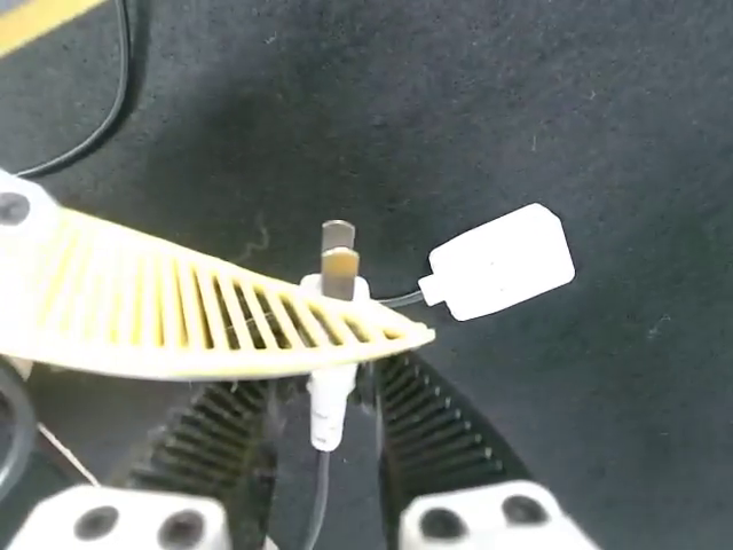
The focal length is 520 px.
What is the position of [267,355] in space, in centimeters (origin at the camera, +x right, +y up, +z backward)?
(-1.8, -1.7, -10.1)

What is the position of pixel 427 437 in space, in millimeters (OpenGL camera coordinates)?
(12, -30, -93)

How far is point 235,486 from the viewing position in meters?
0.08

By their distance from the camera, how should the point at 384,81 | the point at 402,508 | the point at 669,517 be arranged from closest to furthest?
the point at 402,508
the point at 384,81
the point at 669,517

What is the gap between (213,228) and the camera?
21.2 cm

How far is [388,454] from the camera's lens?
91 mm

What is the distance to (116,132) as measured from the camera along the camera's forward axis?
197 mm

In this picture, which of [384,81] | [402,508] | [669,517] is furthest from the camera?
[669,517]

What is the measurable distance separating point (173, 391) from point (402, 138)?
154 mm

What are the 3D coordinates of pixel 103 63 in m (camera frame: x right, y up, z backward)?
(-0.092, 0.073, -0.187)

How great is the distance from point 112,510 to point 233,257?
14.8cm

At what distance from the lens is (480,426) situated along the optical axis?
0.09 meters

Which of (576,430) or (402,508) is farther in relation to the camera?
(576,430)

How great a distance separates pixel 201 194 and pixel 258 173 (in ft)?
0.08

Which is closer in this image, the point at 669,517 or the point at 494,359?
the point at 494,359

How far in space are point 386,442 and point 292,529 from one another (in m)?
0.21

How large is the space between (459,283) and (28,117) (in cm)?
17.4

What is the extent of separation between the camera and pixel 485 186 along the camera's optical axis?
0.21m

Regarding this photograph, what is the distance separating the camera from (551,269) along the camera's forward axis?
7.82 inches

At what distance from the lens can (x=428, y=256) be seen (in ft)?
0.71

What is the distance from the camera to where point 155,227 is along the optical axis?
212 millimetres

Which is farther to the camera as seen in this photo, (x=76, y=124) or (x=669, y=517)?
(x=669, y=517)

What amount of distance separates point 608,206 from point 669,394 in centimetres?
10.0
